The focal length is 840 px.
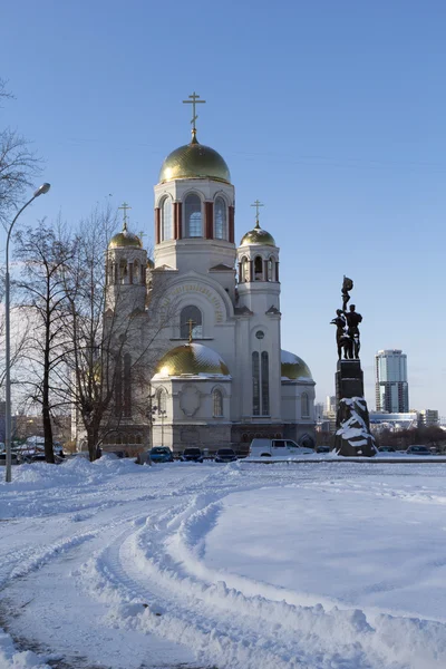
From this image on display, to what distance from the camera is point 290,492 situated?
15.8m

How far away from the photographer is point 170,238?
58.1 meters

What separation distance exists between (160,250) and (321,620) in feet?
176

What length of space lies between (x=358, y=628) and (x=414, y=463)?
26.2 m

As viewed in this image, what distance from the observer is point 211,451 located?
5059cm

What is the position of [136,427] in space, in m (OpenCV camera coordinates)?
(-5.35, 5.76, 52.09)

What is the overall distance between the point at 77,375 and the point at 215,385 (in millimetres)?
20017

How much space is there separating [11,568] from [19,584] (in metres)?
0.88

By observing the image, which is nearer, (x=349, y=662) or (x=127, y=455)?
(x=349, y=662)

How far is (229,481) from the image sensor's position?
22281 mm

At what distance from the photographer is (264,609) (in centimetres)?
591

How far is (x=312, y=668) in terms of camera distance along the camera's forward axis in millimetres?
4734

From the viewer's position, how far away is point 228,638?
5.33 m

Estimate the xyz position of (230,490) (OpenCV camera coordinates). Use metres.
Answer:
(0.16, 3.33, 18.03)

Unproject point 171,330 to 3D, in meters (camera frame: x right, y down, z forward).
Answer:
(-3.47, -0.26, 56.34)

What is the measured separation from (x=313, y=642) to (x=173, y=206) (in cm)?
5358

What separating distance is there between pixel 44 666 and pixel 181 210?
53.6 metres

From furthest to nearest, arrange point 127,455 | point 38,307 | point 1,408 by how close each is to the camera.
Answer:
point 127,455
point 1,408
point 38,307

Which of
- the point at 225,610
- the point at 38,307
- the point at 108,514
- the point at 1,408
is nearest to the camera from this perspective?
the point at 225,610

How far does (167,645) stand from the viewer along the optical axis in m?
5.43

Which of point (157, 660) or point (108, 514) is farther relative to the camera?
point (108, 514)

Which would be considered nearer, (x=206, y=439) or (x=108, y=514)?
(x=108, y=514)

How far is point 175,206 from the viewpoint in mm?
57375
